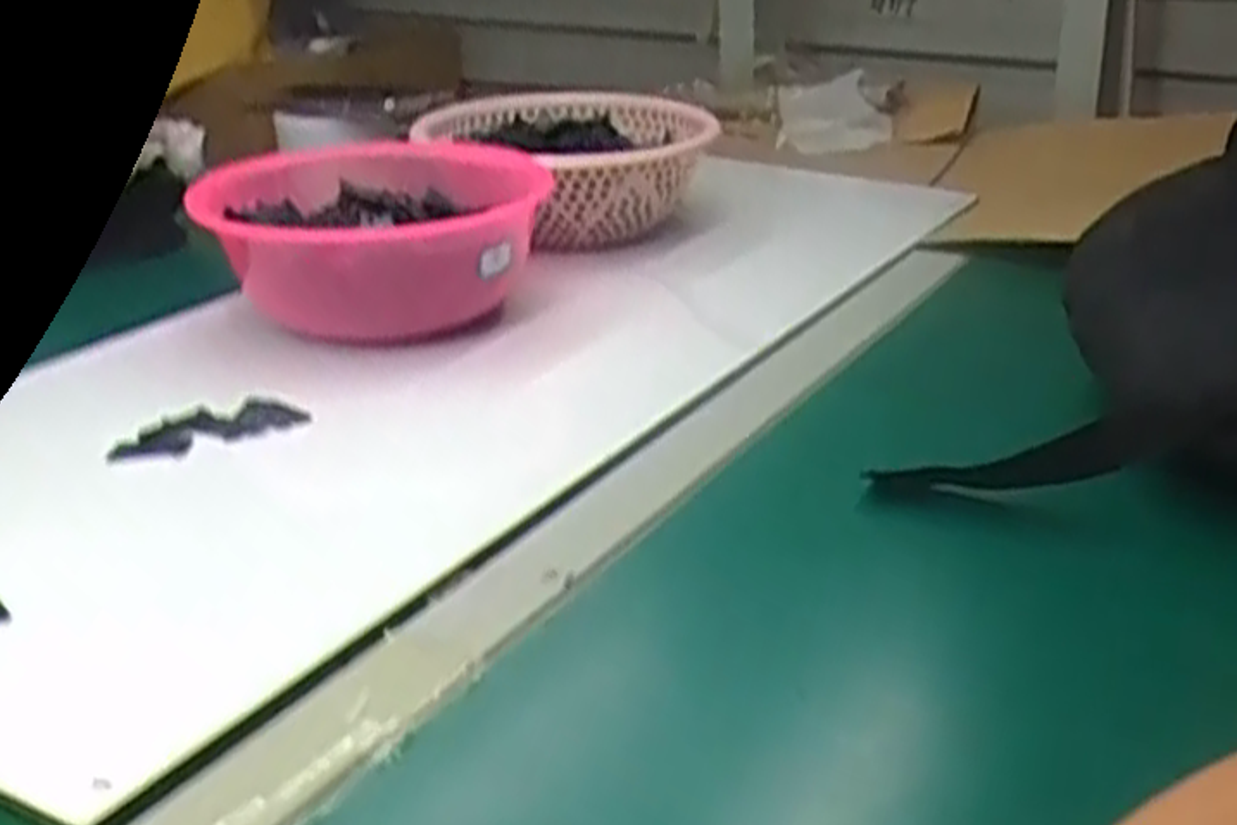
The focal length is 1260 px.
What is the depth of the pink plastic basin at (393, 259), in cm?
73.2
